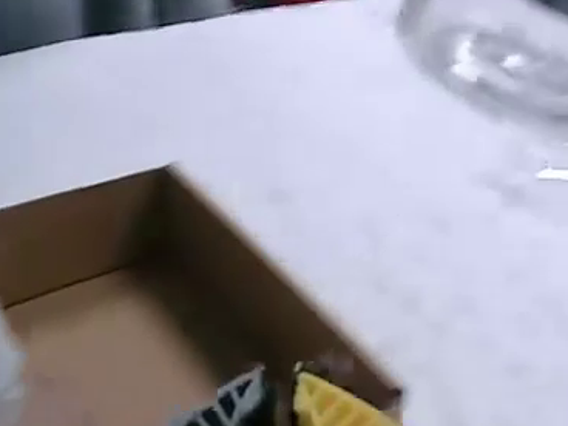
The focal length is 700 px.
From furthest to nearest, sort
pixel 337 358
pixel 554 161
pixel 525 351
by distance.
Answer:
pixel 554 161, pixel 525 351, pixel 337 358

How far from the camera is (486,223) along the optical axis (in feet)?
1.240

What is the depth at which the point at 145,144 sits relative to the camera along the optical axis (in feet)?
1.352

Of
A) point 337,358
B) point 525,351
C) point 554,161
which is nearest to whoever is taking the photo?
point 337,358

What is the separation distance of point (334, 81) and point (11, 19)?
21.9cm

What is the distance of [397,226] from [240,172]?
9.5cm

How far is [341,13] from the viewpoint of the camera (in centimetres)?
60.0

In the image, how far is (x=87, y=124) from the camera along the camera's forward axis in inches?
16.75

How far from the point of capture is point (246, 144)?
421 mm

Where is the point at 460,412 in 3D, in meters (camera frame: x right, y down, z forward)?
(0.072, 0.081, 0.277)

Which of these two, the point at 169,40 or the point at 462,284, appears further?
the point at 169,40

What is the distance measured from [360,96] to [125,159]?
172mm

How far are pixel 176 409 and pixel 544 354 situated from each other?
0.533 feet

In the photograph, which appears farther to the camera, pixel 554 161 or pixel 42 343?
pixel 554 161

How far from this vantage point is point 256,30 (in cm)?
55.7

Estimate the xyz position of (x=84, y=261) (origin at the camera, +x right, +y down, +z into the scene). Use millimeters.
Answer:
(-86, 21, 306)

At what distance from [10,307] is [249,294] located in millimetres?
103

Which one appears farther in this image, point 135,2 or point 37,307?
point 135,2

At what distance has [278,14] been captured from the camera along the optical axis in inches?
23.11

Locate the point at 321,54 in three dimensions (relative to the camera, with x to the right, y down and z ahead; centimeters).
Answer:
(2.9, -11.9, 53.0)

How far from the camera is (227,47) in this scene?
1.734 feet

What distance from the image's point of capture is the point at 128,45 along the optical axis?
1.686 ft

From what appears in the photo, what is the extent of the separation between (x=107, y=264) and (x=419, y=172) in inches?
7.62
